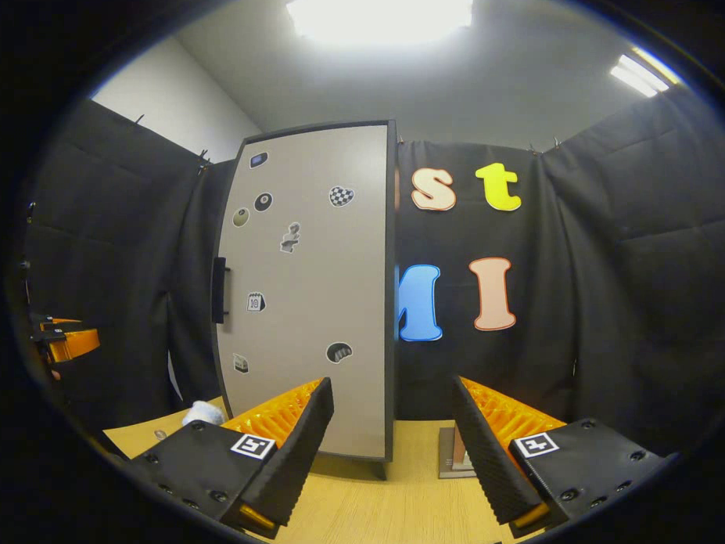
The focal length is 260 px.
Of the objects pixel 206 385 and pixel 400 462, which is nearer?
pixel 400 462

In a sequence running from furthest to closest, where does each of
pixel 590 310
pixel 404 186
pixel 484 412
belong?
pixel 404 186
pixel 590 310
pixel 484 412

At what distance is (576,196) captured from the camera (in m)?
0.71

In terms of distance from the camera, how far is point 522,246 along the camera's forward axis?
886 millimetres

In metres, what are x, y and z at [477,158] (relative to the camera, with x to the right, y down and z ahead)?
(0.561, -0.659, 1.045)

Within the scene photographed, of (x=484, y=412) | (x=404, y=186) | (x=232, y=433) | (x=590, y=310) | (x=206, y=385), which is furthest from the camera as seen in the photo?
(x=404, y=186)

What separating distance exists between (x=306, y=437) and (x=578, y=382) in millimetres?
953

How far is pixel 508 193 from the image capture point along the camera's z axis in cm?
95.9

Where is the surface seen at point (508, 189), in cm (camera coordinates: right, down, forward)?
(67.3, -45.1, 96.7)

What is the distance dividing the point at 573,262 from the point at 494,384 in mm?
635

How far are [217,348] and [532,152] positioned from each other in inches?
64.95

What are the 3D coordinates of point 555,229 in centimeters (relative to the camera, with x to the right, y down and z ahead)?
(82.0, -21.5, 82.3)

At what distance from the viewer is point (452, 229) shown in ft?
3.17

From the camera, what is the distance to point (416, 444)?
1.713 ft

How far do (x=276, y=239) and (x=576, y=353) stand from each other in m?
1.03

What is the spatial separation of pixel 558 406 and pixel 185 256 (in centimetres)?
166.8

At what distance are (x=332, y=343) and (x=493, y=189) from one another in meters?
1.03

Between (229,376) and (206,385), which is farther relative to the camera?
(206,385)

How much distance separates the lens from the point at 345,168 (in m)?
0.48

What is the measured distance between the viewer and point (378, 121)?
491 millimetres

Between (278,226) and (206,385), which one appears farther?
(206,385)

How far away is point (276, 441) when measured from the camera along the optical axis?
0.243 feet

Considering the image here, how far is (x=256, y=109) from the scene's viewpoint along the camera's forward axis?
181.4cm
